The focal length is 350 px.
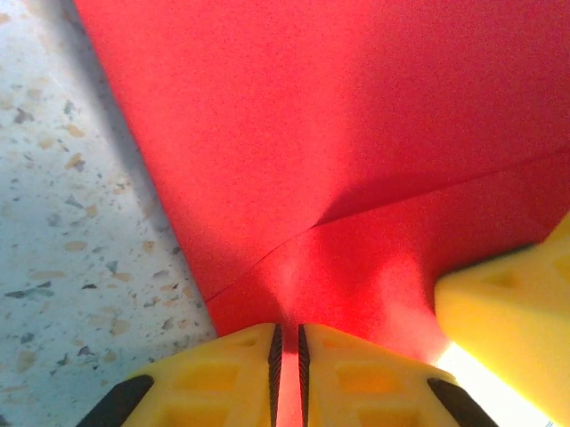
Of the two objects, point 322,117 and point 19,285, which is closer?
point 19,285

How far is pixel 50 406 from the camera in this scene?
69 mm

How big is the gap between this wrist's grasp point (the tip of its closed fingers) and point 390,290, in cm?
3.1

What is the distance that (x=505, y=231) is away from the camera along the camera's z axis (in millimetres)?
91

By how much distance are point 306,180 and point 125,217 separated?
0.135 ft

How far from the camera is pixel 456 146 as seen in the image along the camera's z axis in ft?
0.29

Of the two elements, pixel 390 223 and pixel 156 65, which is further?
pixel 390 223

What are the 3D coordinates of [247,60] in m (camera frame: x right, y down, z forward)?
(-0.008, -0.031, 0.070)

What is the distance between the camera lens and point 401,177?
0.09 meters

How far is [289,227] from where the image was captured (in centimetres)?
8.5

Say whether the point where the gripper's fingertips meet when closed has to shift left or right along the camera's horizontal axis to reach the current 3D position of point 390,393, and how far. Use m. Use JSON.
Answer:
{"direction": "right", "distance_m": 0.017}

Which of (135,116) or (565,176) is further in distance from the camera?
(565,176)

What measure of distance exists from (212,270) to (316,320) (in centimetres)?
3.3

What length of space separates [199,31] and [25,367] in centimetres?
7.2

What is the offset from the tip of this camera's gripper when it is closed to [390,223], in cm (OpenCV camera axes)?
(2.7, -3.1, 0.0)

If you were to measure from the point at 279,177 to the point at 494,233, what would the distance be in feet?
0.20

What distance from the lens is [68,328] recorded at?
67mm

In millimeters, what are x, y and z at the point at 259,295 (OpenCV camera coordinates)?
(-6, 20, 86)

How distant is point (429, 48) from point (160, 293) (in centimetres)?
8.4

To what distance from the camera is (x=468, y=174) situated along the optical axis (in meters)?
0.09

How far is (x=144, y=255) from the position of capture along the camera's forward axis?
0.235 ft

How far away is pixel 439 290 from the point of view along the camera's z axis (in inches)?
3.64

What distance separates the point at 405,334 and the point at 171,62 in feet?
0.31

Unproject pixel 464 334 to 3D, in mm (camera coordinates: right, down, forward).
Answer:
(42, 28, 80)
